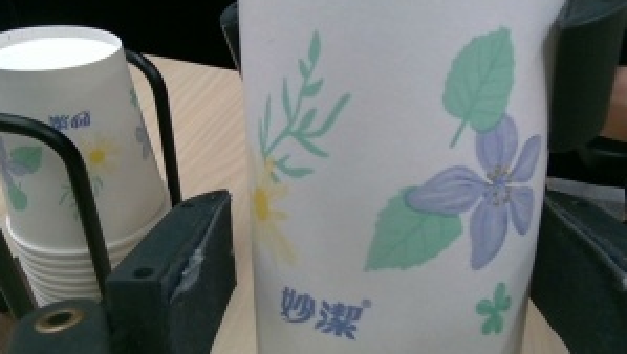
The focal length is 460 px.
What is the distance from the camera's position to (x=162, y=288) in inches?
2.65

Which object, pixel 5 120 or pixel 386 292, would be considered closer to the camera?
pixel 386 292

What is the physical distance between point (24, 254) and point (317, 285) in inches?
7.41

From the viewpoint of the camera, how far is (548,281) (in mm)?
86

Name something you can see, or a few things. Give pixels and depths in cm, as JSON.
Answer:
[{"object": "cup", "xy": [395, 181], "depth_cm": 6.8}]

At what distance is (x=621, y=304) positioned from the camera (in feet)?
0.22

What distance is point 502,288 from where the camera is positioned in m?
0.08

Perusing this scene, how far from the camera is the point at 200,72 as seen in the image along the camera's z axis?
21.64 inches

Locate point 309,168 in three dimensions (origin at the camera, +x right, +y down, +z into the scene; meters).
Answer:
(-0.001, -0.001, 0.071)

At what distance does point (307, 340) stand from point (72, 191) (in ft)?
0.48

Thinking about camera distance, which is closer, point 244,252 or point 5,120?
point 5,120

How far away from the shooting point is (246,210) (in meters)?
0.34

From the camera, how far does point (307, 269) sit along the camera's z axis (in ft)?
0.25

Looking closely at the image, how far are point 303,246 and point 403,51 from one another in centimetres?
3.4

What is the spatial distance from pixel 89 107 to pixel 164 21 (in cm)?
105.7

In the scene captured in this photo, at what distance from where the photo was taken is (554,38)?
0.08m

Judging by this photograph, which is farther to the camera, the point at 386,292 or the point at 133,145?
the point at 133,145

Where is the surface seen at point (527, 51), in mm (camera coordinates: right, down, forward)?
(34, -20, 72)
